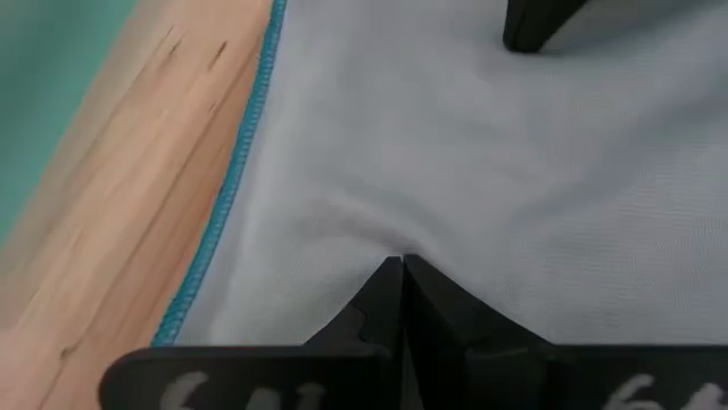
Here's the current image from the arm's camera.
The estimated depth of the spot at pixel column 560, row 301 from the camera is 10.0 cm.
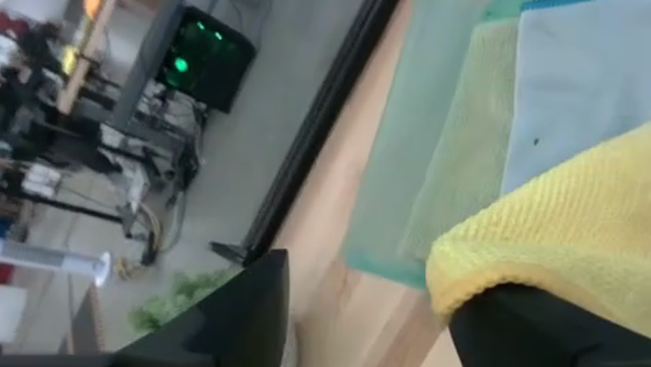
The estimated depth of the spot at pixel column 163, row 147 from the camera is 303.0 cm.
